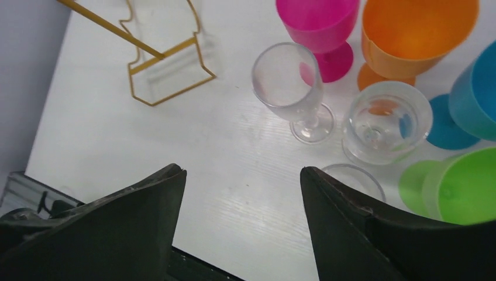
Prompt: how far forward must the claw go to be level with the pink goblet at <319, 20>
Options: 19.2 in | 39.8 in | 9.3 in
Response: 9.3 in

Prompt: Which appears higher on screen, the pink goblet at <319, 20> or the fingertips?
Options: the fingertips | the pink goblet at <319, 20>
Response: the pink goblet at <319, 20>

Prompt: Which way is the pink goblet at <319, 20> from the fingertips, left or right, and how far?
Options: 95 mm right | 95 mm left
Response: 95 mm right

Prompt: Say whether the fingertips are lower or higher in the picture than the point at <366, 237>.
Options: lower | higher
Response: higher

